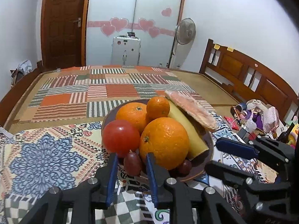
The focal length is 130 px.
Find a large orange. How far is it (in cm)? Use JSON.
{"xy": [163, 143], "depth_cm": 13.5}
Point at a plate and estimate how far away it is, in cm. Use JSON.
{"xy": [197, 169], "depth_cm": 16.4}
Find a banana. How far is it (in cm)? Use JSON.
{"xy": [193, 139], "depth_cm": 16.9}
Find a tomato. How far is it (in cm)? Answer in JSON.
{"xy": [120, 138], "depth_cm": 14.7}
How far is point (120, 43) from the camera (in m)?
1.42
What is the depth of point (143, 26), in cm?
161.1
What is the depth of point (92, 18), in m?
1.35
